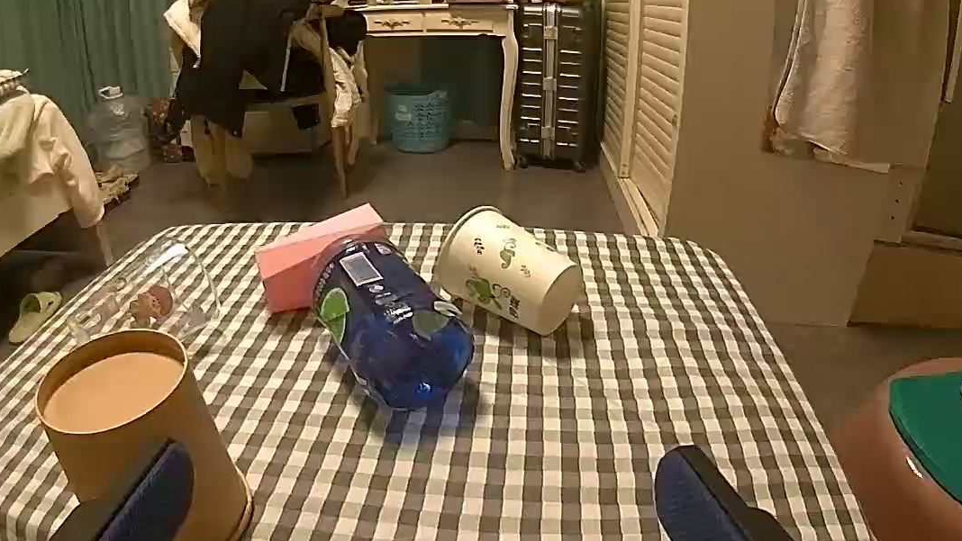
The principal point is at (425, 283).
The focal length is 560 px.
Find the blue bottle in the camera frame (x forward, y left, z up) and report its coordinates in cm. 28.2, 1.2, -3.0
